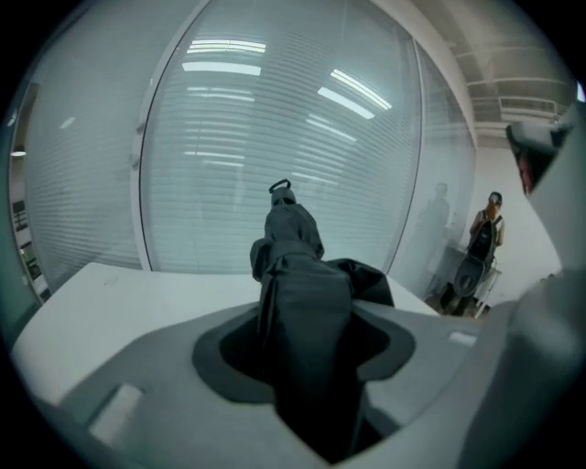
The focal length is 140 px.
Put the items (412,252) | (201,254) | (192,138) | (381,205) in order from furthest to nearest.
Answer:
(412,252)
(381,205)
(201,254)
(192,138)

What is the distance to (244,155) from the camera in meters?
0.38

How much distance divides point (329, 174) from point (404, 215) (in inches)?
24.48

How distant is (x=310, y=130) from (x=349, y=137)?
16.8 centimetres

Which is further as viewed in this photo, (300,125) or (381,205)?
(381,205)

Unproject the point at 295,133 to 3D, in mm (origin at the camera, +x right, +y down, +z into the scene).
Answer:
(0, -334, 397)

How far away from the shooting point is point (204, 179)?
0.37 meters

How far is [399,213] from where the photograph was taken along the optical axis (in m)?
0.71

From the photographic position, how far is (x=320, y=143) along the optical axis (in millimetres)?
434

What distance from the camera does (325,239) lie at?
59.5 cm

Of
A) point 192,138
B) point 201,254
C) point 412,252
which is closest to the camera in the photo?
point 192,138

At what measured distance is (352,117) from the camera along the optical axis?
1.408ft

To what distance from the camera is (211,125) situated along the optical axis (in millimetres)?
316

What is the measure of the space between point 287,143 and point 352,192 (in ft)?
1.07

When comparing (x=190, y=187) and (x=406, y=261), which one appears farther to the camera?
(x=406, y=261)

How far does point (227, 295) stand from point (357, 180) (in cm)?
68.2

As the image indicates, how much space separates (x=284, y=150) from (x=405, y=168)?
2.272ft

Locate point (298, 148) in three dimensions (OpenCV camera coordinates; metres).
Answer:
(0.010, -0.286, 0.419)

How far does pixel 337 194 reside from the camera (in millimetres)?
531

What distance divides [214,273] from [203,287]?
7.0cm

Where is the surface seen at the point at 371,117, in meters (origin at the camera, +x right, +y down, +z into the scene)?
(0.333, -0.511, 0.452)

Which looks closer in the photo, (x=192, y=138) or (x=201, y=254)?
(x=192, y=138)

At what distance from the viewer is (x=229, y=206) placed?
16.65 inches
